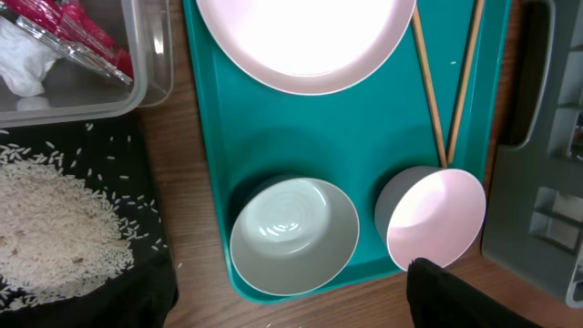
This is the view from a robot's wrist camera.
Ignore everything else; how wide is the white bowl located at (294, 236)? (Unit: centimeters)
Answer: 11.9 cm
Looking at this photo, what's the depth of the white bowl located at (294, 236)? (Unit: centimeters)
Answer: 31.6 cm
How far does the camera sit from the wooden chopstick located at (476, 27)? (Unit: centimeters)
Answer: 29.1 cm
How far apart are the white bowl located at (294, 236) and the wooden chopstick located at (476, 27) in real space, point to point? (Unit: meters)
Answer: 0.280 m
